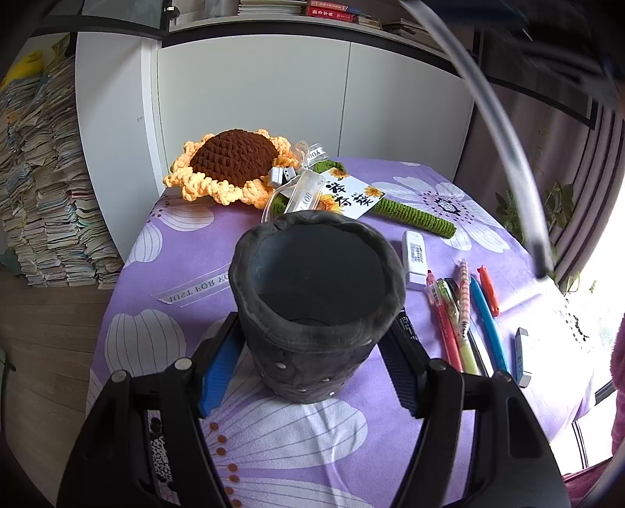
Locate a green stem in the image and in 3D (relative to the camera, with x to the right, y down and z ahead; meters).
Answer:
(416,215), at (0.134, -0.052, 0.289)

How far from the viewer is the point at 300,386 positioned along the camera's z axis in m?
0.100

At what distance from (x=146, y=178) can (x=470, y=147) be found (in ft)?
3.732

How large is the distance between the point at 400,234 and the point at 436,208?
0.127 m

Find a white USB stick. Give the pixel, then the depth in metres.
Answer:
(415, 254), 0.231 metres

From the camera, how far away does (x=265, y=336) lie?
70 mm

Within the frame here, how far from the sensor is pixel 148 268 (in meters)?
0.206

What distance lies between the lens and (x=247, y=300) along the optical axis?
0.244ft

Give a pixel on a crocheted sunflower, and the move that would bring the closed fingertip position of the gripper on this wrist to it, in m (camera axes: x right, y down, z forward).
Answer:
[234, 166], offset (-0.099, -0.147, 0.146)

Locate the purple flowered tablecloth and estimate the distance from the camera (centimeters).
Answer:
[188, 242], 24.2 centimeters

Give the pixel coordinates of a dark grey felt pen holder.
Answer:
[318,309]

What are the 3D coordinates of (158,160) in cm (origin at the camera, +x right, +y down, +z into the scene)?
(-43.4, -26.3, 52.5)

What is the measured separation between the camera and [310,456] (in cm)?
10.5

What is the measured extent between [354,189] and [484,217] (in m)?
0.267

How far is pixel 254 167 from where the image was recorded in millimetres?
286

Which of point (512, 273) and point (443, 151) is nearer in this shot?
point (512, 273)

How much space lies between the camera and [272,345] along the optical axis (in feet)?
0.237

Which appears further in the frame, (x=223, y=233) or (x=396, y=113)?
(x=396, y=113)

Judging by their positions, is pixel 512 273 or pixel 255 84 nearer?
pixel 512 273

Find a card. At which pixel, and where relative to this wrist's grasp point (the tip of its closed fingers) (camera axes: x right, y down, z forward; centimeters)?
(354, 197), offset (5.0, -10.6, 15.6)

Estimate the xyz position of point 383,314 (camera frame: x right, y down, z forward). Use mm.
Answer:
(24, 20, 77)

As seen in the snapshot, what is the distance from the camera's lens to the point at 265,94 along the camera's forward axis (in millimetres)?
514

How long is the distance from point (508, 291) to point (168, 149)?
2.613 feet
